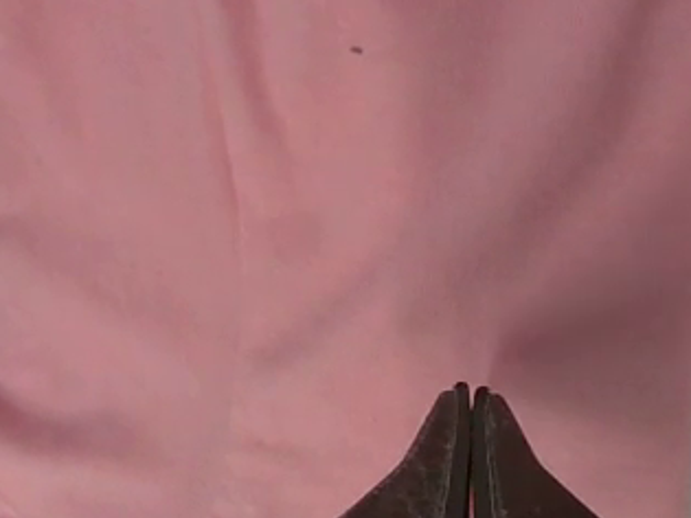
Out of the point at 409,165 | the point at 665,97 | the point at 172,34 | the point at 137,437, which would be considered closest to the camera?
the point at 665,97

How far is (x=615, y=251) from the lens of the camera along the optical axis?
0.138 metres

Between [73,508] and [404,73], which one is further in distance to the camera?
[73,508]

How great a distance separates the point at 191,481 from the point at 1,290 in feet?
0.215

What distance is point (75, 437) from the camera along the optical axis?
22.7 cm

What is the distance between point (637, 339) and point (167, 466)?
121 mm

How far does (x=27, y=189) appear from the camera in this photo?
0.206 metres

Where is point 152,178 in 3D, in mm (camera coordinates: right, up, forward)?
(-39, 16, 187)

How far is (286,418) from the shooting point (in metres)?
0.187

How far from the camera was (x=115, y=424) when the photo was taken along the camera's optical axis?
21.8 cm

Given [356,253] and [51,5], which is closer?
[356,253]

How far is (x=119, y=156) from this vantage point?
0.190 meters

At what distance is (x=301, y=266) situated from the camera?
0.564 ft

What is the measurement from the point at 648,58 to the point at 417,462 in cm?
6.9

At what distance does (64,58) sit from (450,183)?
9.0 centimetres

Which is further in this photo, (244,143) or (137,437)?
(137,437)

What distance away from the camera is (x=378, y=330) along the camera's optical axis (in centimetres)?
16.7

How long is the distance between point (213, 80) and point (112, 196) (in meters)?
0.040

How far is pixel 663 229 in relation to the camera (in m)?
0.133

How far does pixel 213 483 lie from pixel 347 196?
85 millimetres

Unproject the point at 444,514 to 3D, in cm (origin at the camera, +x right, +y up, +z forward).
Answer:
(1.1, -2.8, 9.1)

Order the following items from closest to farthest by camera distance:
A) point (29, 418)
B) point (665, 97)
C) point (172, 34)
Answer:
1. point (665, 97)
2. point (172, 34)
3. point (29, 418)

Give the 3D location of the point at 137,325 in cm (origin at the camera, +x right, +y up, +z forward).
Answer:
(-4.6, -1.5, 20.2)
